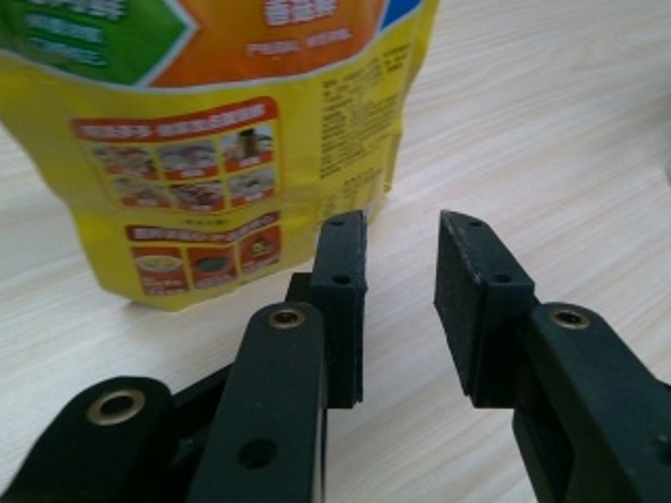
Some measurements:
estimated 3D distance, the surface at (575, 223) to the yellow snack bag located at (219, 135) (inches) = 7.8
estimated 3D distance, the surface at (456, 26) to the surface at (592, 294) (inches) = 10.0
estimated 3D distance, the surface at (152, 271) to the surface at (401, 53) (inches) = 4.5
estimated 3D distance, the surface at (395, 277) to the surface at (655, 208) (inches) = 6.6
